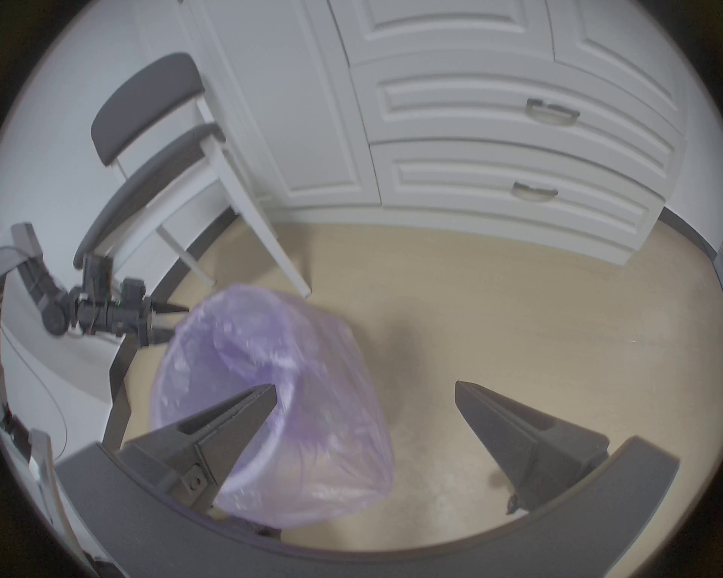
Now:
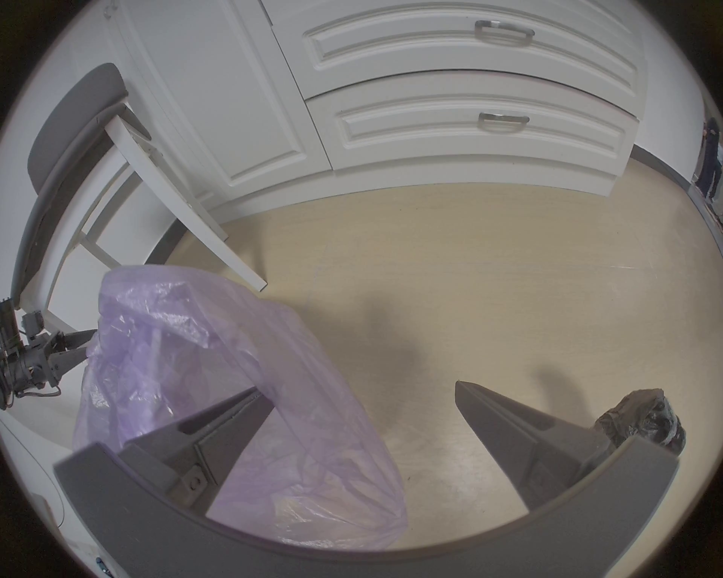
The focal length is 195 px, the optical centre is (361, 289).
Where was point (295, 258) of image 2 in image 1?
[338, 275]
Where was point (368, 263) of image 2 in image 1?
[397, 295]
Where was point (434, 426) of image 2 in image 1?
[420, 429]
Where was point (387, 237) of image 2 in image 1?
[417, 275]
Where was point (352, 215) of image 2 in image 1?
[392, 248]
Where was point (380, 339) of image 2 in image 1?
[395, 357]
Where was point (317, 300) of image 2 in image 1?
[352, 315]
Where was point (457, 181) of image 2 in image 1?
[487, 233]
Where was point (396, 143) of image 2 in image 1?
[440, 194]
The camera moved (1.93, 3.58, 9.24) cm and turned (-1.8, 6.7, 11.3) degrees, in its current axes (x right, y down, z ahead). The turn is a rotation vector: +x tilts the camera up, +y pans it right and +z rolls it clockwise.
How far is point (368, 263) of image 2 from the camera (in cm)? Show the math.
Same point in image 1: (397, 295)
Lens distortion: small
Corrected for the turn = (397, 295) rotated by (1.8, -6.7, -11.3) degrees = (374, 284)
Parallax in y = 284 − 263 = 21 px
Pixels from centre = 284 − 289 = -5 px
Depth = (focal length × move down − pixels from centre × move ahead) ÷ parallax = (195 × 3.58 − (-5) × 9.24) ÷ 21 = (698.1 − (-46.2)) ÷ 21 = 744.3 ÷ 21 = 35.4 cm
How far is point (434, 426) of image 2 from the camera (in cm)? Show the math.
Same point in image 1: (420, 429)
Lens distortion: too large to triangulate
Depth ≈ 20.2 cm
